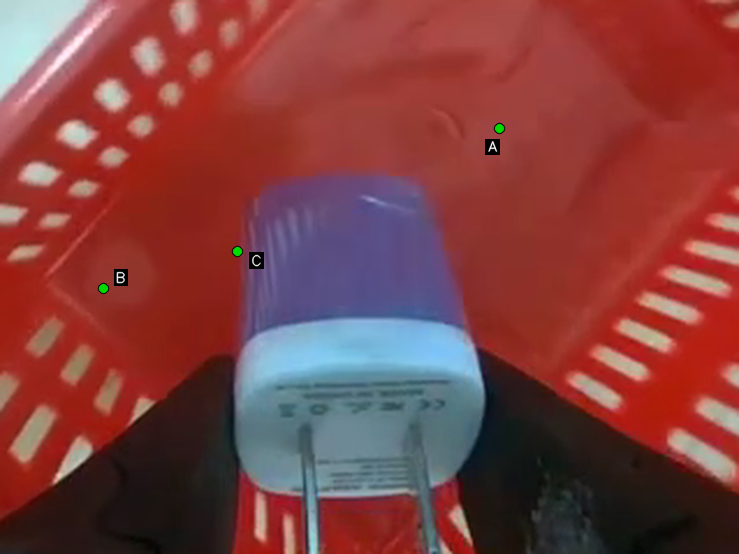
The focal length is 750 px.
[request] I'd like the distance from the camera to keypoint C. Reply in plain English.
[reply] Roughly 14.0 cm from the viewpoint.
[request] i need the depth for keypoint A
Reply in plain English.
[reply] Somewhere near 15.1 cm.
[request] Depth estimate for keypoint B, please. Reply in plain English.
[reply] 13.4 cm from the camera.
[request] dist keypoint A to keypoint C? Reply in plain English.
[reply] Roughly 5.7 cm in a straight line.
